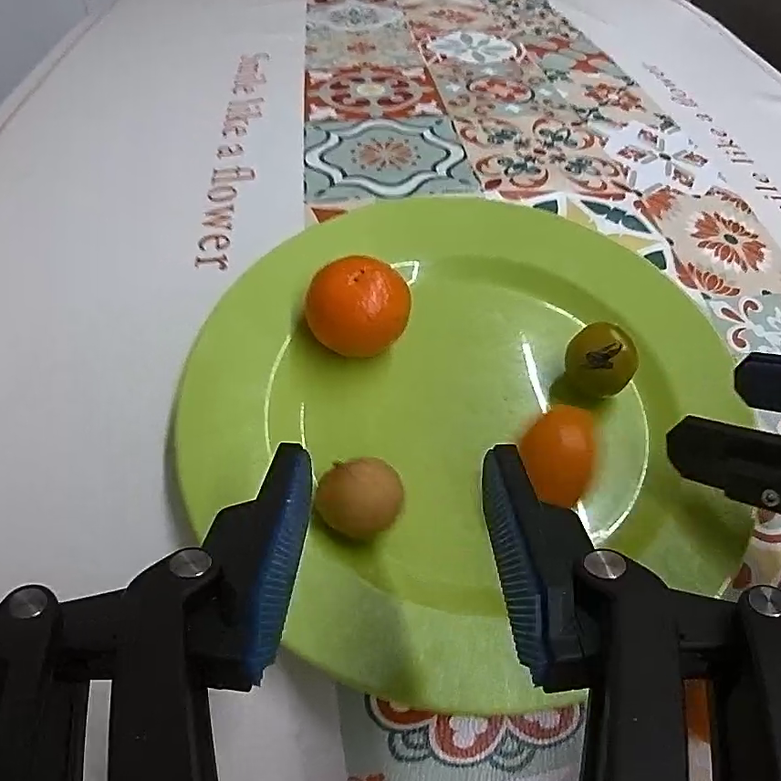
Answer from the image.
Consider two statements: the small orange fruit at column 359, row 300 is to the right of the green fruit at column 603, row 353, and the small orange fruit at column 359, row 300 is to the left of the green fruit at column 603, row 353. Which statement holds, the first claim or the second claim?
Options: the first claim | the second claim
the second claim
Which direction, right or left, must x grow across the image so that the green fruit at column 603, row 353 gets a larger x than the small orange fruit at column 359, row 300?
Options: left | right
right
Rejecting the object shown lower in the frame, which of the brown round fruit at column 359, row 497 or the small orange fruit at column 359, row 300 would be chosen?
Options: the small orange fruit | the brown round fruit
the small orange fruit
